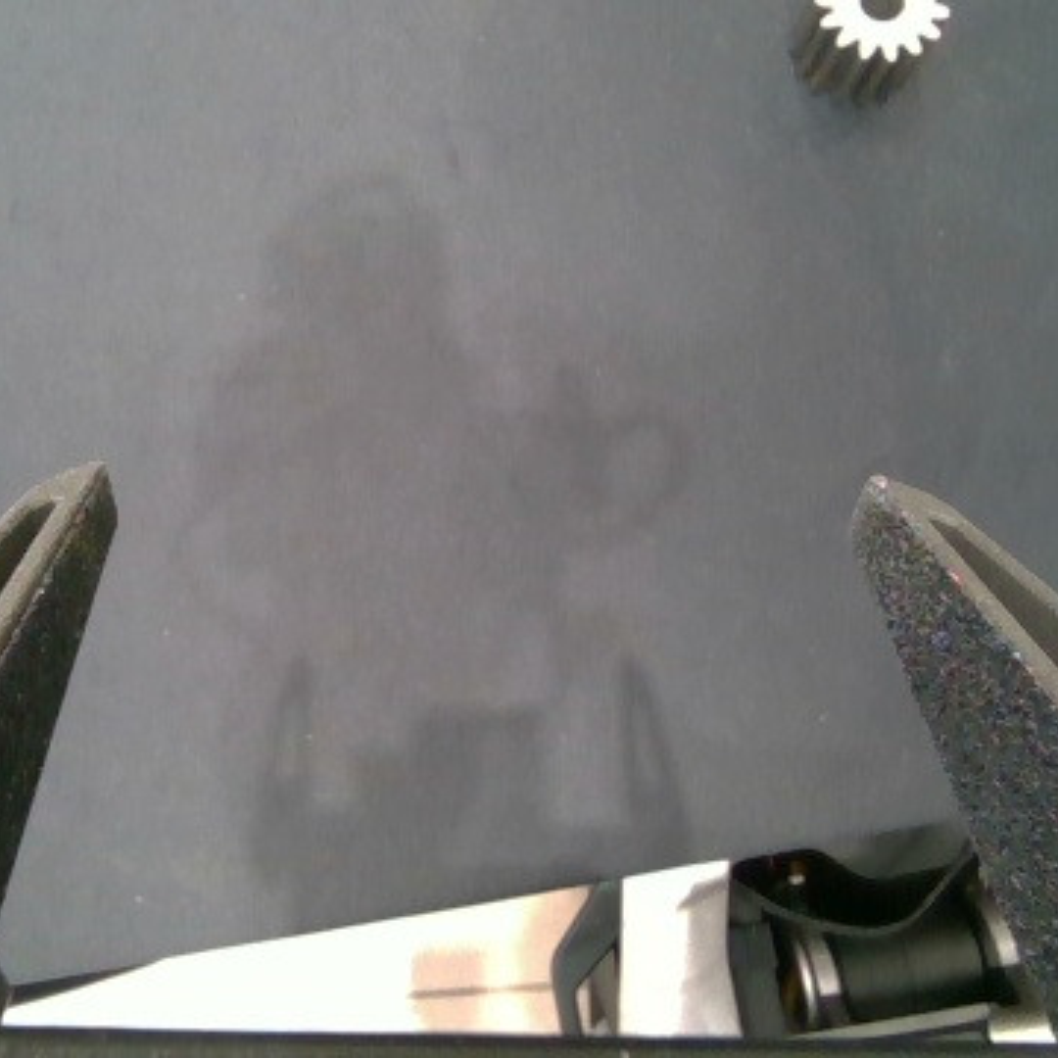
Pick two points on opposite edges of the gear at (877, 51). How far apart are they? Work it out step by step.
Real size ≈ 4.2 cm
Edges: (792, 51), (924, 51)
Size in the image = 924 - 792 = 132 px
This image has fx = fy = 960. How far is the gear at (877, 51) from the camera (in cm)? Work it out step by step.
Distance from the camera = focal length * real size / size in the image = 960 * 4.2 / 132 = 30.5 cm
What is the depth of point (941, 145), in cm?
33.1
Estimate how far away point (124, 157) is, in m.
0.34
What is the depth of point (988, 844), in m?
0.10
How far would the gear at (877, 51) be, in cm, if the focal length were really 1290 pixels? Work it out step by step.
Distance from the camera = focal length * real size / size in the image = 1290 * 4.2 / 132 = 41.0 cm
